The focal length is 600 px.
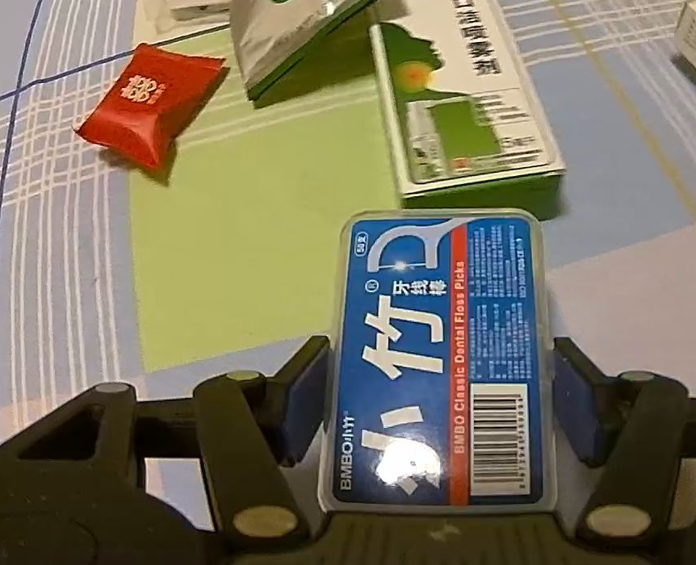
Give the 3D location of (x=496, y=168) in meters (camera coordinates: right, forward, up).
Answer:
(0.048, 0.190, 0.037)

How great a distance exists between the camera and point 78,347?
0.216m

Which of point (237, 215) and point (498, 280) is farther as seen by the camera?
point (237, 215)

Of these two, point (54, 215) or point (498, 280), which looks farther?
point (54, 215)

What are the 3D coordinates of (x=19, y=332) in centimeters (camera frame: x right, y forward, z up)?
(-13.5, 22.2, -2.4)

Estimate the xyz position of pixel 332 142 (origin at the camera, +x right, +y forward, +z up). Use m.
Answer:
(-0.007, 0.242, 0.057)

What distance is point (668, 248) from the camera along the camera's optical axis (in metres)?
0.203

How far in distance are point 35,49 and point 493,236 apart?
0.286 metres

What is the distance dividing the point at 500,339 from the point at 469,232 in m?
0.030

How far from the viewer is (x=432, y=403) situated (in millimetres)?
134

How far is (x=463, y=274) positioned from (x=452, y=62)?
10.6 cm

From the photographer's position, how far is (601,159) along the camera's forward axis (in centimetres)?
22.3

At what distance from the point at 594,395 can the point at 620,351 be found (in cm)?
9.4

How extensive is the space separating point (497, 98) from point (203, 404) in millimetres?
156

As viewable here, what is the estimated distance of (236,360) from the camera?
8.15 inches

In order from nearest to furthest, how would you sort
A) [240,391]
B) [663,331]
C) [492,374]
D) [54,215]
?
[240,391] < [492,374] < [663,331] < [54,215]

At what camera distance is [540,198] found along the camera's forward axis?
0.666 feet

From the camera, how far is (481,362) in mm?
135

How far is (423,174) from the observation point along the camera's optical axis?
19.2 cm

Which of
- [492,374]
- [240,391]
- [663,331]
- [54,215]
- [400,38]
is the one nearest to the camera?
[240,391]

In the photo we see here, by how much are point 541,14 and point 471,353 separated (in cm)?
20.2

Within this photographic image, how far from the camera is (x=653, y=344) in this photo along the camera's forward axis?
189 millimetres
